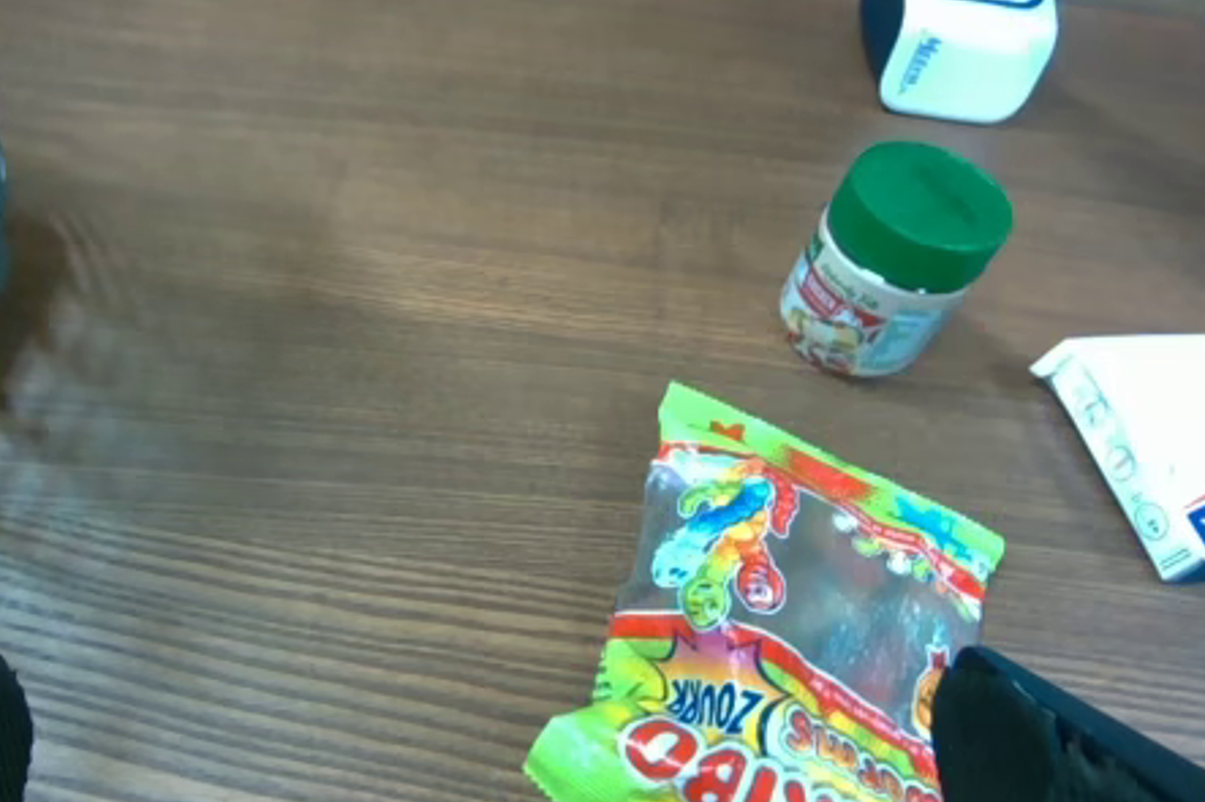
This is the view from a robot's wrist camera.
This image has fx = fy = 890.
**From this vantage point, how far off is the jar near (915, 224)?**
About 34.1 centimetres from the camera.

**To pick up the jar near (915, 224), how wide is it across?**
Maybe 6.4 centimetres.

